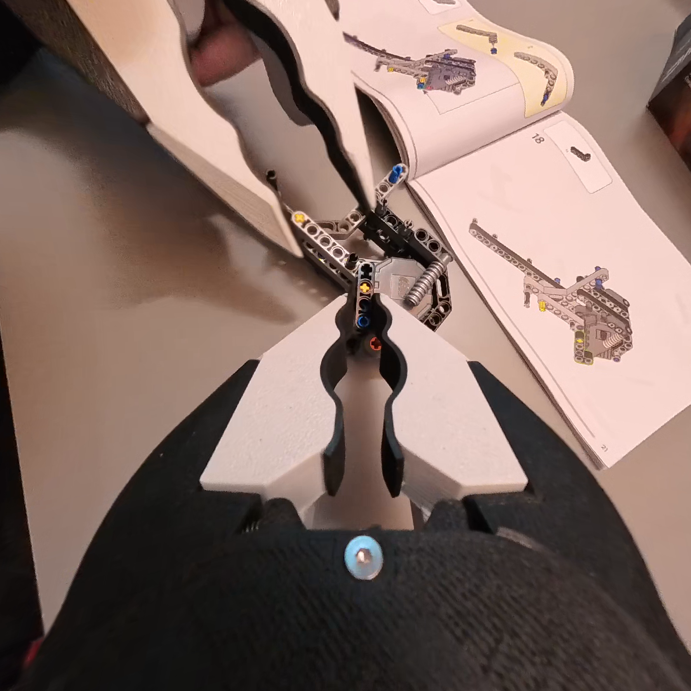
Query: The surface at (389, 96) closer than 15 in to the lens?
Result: Yes.
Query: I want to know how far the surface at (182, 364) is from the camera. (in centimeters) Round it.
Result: 18
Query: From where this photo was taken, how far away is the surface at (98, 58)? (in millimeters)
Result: 98
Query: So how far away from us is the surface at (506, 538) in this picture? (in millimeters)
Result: 56
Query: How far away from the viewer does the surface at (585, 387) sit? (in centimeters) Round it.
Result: 18
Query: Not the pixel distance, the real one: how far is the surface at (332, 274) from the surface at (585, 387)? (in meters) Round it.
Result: 0.15
